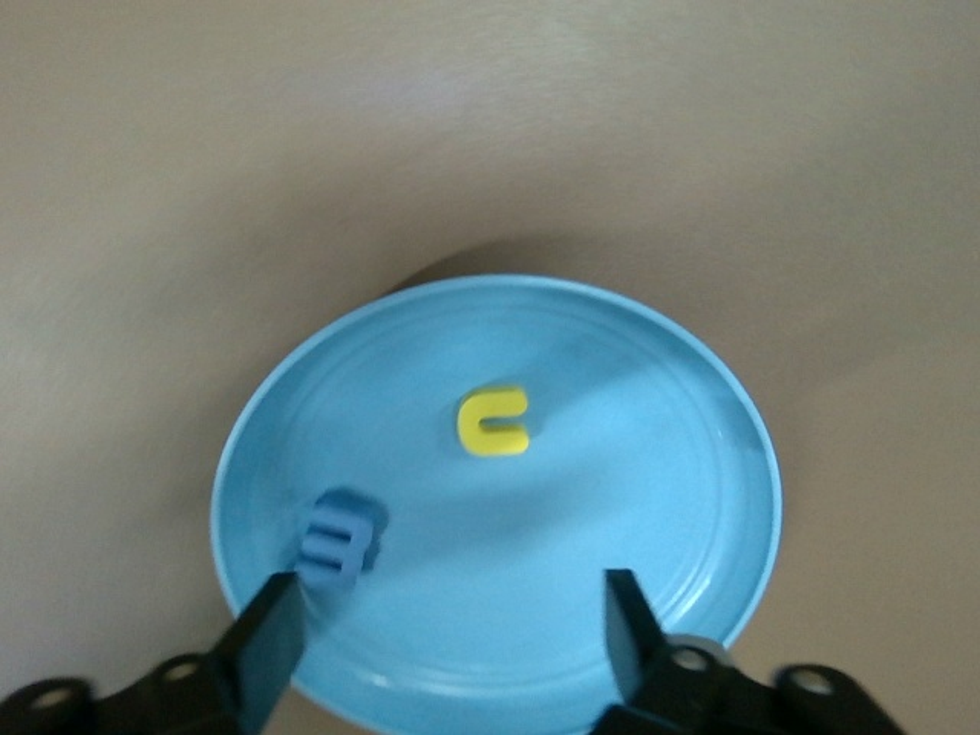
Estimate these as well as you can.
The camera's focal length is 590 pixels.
Pick the one farther from the gripper's fingertips: the small yellow letter at column 489, row 418 or the light blue plate at column 643, row 460?
the light blue plate
Does the blue letter at column 337, row 539 have to be shifted right or left in the frame to come in line with the gripper?
right
Image-space vertical direction needed to move the small yellow letter at column 489, row 418 onto the blue letter at column 337, row 539: up or down?
down
